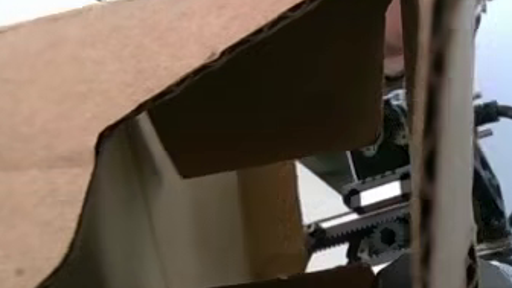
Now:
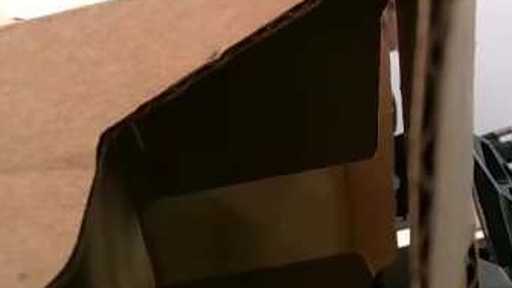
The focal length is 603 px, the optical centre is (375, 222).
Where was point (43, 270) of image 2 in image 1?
on the gripper
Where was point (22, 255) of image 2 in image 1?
on the gripper
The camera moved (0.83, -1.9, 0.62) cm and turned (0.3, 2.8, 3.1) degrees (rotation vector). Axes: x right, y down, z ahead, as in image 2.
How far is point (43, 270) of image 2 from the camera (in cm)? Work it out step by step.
Same point in image 1: it moves with the camera, so can't triangulate
Depth ≈ 5.1 cm
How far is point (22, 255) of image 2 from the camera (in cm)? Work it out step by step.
Same point in image 1: it moves with the camera, so can't triangulate
Depth ≈ 5.2 cm
